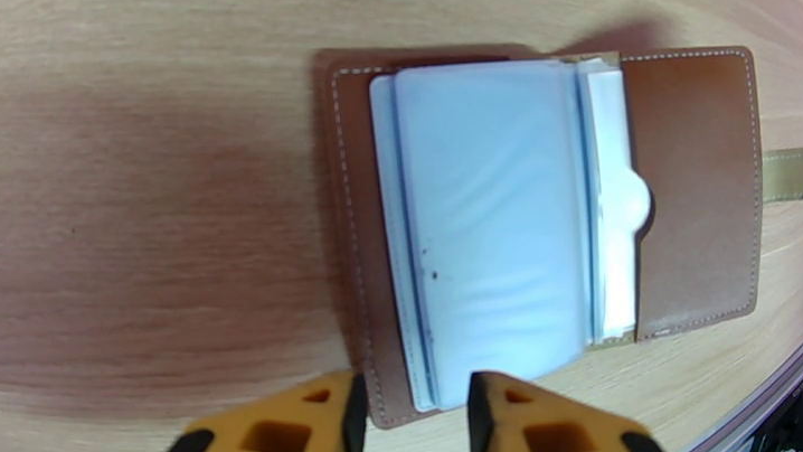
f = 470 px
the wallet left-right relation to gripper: right
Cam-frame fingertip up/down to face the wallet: up
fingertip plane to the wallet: 75 mm
